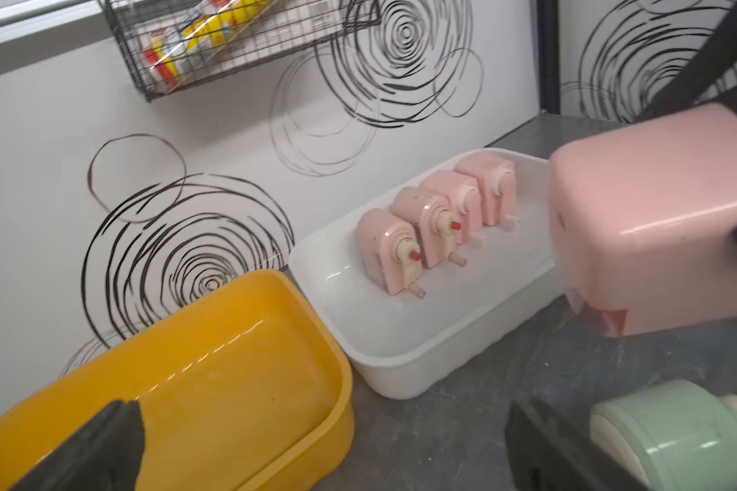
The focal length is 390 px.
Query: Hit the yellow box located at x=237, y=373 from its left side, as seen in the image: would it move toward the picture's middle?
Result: yes
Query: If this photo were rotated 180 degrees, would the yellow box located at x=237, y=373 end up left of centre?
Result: no
